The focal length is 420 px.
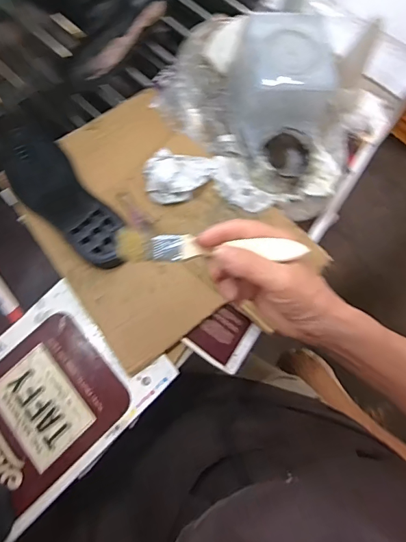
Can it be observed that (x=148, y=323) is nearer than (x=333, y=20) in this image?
Yes

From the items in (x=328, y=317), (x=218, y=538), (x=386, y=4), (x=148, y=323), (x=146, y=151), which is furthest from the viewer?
(x=386, y=4)

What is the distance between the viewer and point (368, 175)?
1.38 metres

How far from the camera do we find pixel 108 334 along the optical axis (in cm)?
49.0

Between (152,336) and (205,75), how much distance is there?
381 mm

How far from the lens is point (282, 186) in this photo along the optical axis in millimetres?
531

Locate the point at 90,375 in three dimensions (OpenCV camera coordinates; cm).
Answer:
(-12.8, 11.2, 48.5)

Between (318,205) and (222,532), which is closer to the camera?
(222,532)

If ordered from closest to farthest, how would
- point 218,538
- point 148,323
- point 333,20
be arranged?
point 218,538
point 148,323
point 333,20

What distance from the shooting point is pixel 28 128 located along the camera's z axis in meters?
0.98

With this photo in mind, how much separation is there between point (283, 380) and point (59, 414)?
0.956 ft

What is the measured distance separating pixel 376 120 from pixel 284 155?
175 mm

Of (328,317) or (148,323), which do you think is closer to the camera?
(328,317)

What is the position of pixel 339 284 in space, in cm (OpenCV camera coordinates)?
(41.1, 2.7, 132.3)

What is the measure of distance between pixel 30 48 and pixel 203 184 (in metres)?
0.72

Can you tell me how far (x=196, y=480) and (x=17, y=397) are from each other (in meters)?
0.21

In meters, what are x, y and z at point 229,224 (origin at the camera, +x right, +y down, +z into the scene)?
(0.021, -0.040, 0.342)

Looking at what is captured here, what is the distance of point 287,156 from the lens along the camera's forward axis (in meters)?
0.54

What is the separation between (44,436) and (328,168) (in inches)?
18.14

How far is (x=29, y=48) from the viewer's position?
91.8 cm

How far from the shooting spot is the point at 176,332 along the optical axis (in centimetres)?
49.8

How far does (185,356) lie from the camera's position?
500mm

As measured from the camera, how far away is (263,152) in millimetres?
514
